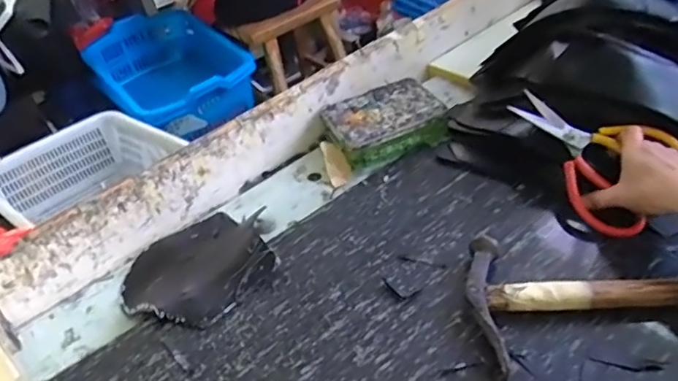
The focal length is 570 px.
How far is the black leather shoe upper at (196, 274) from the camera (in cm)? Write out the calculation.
Opposite edges: (124, 310), (266, 244)
True size: about 17.5 cm
Apparent size = sqrt((266 - 124)^2 + (310 - 244)^2) = 157 px
Depth = focal length * true size / apparent size = 570 * 17.5 / 157 = 63.5 cm
